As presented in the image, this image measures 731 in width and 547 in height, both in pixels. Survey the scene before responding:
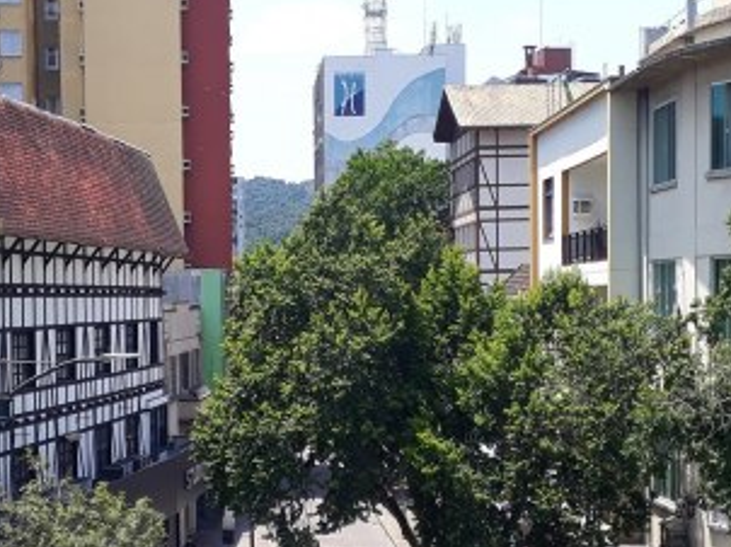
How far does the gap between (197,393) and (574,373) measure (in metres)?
29.0

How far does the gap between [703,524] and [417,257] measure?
872cm

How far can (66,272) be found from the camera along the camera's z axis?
38.2 meters

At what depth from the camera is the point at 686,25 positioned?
98.0 ft

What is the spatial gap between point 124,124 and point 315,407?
36386 millimetres

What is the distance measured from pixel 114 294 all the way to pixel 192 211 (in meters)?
21.2

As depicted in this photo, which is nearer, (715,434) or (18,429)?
(715,434)

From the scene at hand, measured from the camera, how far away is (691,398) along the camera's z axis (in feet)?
73.6

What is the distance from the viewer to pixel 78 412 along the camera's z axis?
3871 centimetres

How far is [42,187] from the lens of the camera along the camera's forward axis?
1443 inches

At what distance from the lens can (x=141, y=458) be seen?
44560 millimetres

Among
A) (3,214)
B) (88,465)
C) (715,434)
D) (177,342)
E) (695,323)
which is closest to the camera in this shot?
(715,434)

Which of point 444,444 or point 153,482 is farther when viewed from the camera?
point 153,482

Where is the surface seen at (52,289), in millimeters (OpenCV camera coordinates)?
(-8670, 430, 36994)

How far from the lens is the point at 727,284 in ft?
73.8

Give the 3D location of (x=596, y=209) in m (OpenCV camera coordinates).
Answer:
(6.39, -1.77, 38.56)

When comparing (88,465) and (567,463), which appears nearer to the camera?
(567,463)

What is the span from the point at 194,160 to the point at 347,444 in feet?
120

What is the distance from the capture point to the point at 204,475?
31781 millimetres

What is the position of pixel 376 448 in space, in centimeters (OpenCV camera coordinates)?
(23, 377, 2915)

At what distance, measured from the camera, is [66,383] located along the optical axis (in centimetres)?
3781

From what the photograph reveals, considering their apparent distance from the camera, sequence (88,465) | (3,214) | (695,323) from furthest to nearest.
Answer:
1. (88,465)
2. (3,214)
3. (695,323)

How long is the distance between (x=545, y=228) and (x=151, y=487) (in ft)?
48.9
